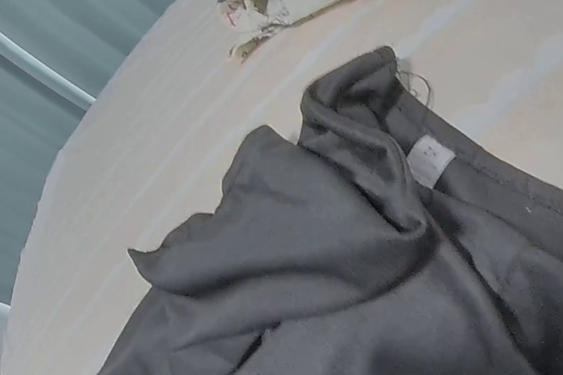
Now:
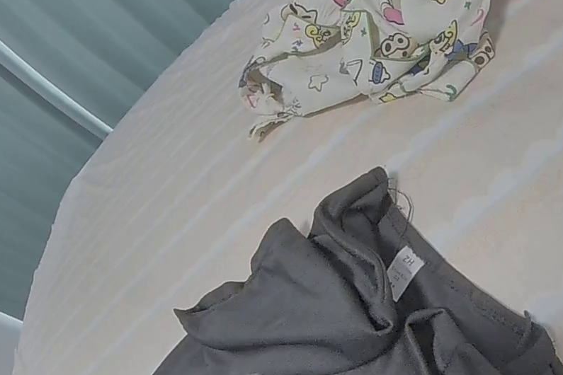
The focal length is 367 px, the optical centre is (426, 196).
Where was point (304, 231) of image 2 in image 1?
[290, 138]
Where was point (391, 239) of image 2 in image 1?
[404, 132]
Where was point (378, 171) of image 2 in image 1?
[384, 50]
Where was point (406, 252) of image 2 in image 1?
[427, 142]
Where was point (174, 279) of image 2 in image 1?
[144, 227]
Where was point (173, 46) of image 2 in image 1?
[159, 8]
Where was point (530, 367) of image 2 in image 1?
out of view
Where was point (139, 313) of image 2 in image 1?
[108, 272]
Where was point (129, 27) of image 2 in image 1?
out of view
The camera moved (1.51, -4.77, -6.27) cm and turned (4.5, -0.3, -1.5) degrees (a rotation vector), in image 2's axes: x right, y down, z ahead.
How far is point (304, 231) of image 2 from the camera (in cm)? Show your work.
In image 1: (290, 138)
Lens distortion: small
With the camera's turn undone = (290, 138) rotated by (-4.5, 0.3, 1.5) degrees = (295, 164)
Parallax in y = 164 - 231 = -67 px
Pixels from centre = 164 - 196 = -32 px
Depth = (focal length · move down - pixels from centre · move ahead) / parallax = (367 · (-4.77) - (-32) · (-6.27)) / (-67) = (-1750.59 - 200.64) / (-67) = -1951.23 / (-67) = 29.1 cm
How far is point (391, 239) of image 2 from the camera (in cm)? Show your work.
In image 1: (404, 132)
Lens distortion: small
With the camera's turn undone = (404, 132) rotated by (-4.5, 0.3, 1.5) degrees = (407, 161)
Parallax in y = 161 - 239 = -78 px
Pixels from centre = 161 - 196 = -35 px
Depth = (focal length · move down - pixels from centre · move ahead) / parallax = (367 · (-4.77) - (-35) · (-6.27)) / (-78) = (-1750.59 - 219.45) / (-78) = -1970.04 / (-78) = 25.3 cm
